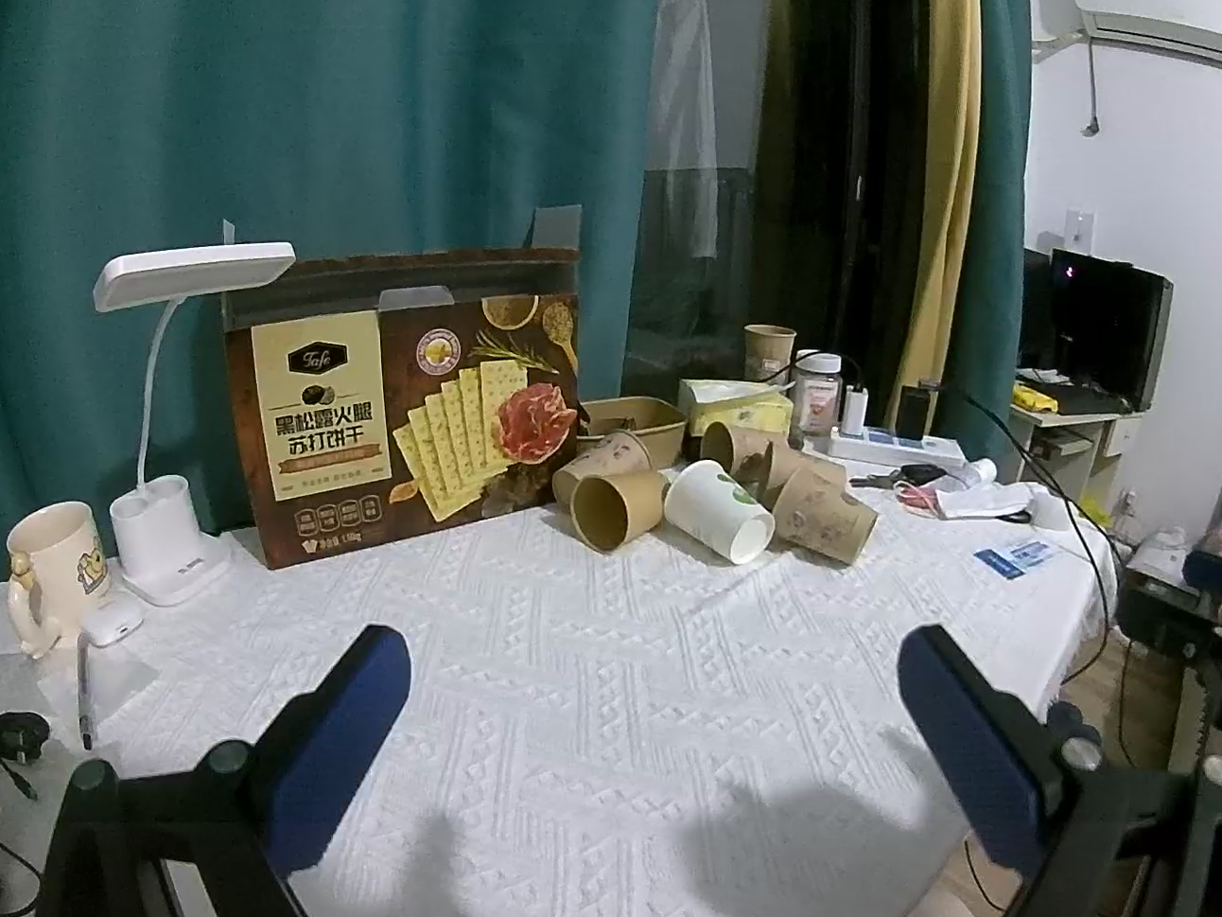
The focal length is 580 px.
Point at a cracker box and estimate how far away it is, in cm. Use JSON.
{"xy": [403, 394], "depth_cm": 46.1}
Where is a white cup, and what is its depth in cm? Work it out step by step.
Position in the image: (707, 504)
Edge pixels: (678, 477), (757, 555)
Apparent span = sqrt((757 - 678)^2 + (555 - 477)^2) = 111 px
Real span ≈ 10.0 cm
Distance from the camera = focal length * real span / apparent span = 580 * 10.0 / 111 = 52.3 cm
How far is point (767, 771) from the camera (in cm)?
29.5
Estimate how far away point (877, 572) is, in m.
0.495
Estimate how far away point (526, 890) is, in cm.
21.5
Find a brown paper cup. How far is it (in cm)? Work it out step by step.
Position in the image: (613, 509)
Edge pixels: (572, 516), (662, 508)
Apparent span = sqrt((662 - 572)^2 + (516 - 508)^2) = 90 px
Real span ≈ 8.3 cm
Distance from the camera = focal length * real span / apparent span = 580 * 8.3 / 90 = 53.5 cm
